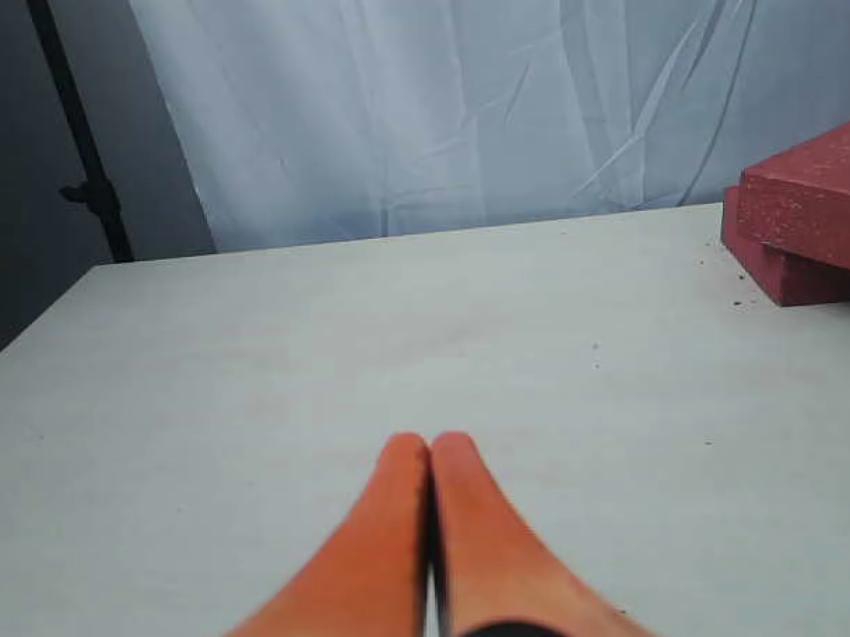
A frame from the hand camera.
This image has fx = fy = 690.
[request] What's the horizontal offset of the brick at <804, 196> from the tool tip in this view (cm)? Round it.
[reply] right: 25
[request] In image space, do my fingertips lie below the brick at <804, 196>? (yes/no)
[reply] yes
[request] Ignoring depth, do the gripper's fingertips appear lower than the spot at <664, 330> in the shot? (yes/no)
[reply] yes
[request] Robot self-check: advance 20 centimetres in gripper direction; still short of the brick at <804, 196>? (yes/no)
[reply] yes
